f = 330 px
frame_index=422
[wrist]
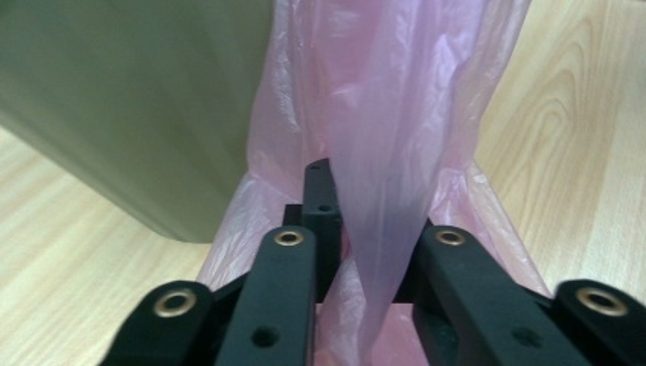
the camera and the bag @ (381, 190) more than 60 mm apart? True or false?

True.

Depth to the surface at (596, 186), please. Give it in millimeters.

189 mm.

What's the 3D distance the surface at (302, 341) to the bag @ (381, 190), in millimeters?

55 mm.

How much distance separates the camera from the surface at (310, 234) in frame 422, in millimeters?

76 mm.

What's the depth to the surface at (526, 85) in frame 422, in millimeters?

245 mm.

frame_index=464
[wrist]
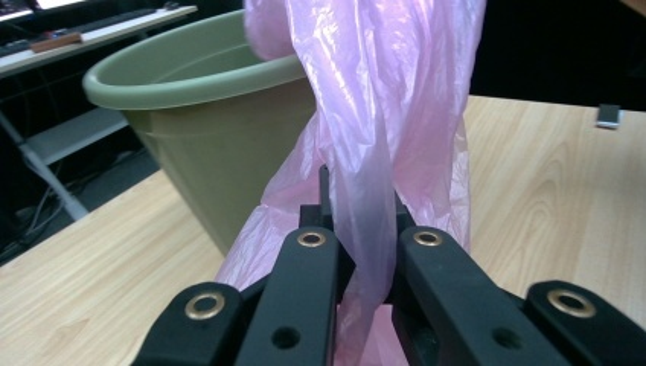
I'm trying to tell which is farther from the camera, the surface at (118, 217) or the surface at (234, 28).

The surface at (118, 217).

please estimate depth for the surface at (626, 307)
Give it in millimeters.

229 mm.

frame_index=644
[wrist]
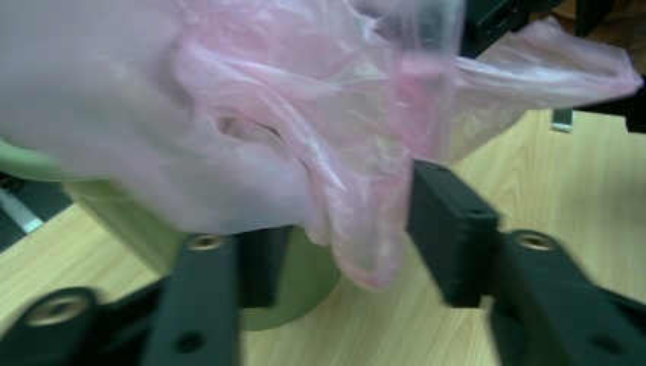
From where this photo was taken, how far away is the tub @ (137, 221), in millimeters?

164 mm.

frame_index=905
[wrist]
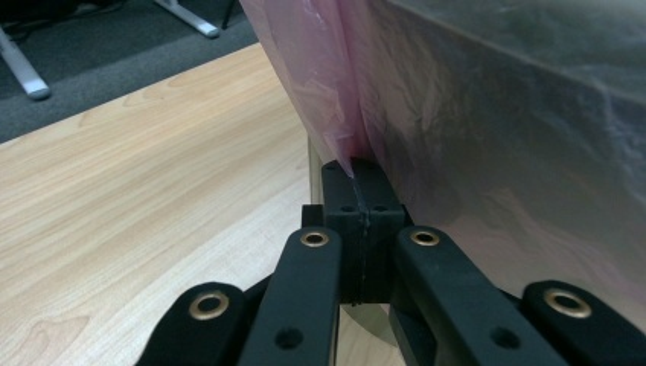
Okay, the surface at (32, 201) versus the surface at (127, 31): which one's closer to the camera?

The surface at (32, 201).

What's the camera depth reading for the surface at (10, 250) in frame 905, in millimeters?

213 mm.

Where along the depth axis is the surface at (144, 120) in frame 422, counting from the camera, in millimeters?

118 mm.

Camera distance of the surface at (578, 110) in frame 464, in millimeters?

433 mm.

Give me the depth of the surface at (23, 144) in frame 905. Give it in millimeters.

271 mm.

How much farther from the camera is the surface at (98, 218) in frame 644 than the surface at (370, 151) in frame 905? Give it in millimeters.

40 mm.

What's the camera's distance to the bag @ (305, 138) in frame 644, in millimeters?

100 mm.

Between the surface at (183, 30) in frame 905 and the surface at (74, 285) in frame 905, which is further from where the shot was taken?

The surface at (183, 30) in frame 905.

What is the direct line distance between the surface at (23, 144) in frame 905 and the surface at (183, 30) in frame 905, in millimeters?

1640 mm.

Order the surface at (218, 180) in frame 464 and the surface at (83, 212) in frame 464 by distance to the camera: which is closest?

The surface at (218, 180) in frame 464.

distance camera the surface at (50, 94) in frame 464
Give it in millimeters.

1632 mm.

